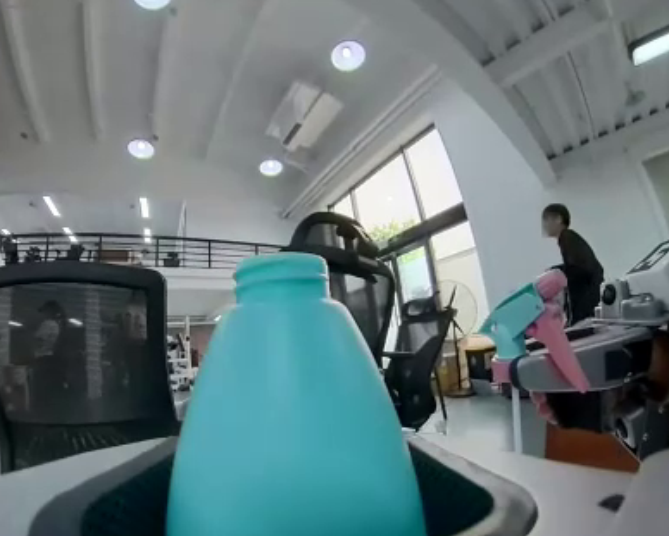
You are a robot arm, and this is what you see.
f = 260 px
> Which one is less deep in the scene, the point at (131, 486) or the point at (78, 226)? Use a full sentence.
Of the point at (78, 226) and the point at (131, 486), the one nearer the lens is the point at (131, 486).
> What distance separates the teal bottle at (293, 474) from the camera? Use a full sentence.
The z-distance from the camera to the teal bottle at (293, 474) is 0.2 feet.
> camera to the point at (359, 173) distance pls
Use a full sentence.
The point at (359, 173) sits 18.4 feet from the camera.
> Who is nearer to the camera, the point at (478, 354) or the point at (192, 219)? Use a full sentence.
Between the point at (478, 354) and the point at (192, 219), the one that comes first in depth is the point at (478, 354).
